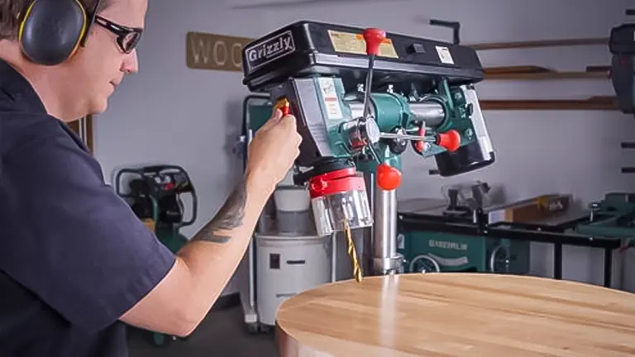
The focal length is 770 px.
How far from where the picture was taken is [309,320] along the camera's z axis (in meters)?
1.34

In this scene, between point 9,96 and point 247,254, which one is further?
point 247,254

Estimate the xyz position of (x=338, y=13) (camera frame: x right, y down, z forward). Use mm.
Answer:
(143, -1122, 5223)

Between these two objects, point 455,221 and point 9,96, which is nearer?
point 9,96

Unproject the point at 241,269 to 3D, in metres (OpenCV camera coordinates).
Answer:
(-0.54, 0.64, 5.37)

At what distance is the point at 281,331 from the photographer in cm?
129

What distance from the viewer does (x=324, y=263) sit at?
15.1ft

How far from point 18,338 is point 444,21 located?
386 centimetres

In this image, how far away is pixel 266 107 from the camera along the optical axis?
4703 millimetres

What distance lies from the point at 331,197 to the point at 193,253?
31 centimetres

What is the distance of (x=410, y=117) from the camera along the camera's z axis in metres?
1.53

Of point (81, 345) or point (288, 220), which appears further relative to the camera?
point (288, 220)

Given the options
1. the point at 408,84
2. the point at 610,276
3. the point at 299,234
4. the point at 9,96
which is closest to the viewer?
the point at 9,96

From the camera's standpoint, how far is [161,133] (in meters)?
4.93

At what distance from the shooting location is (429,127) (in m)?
1.63

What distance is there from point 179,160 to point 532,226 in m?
2.41

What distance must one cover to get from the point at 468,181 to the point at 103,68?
379 cm

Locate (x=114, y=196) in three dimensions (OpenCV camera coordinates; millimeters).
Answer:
(-266, 23, 1006)

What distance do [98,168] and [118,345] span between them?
0.90 feet

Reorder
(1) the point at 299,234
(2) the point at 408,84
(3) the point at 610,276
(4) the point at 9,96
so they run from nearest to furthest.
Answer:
(4) the point at 9,96 < (2) the point at 408,84 < (3) the point at 610,276 < (1) the point at 299,234

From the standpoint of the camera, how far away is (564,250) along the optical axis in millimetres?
4363

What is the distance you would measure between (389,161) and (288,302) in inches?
13.2

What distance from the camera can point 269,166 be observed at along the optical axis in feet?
3.99
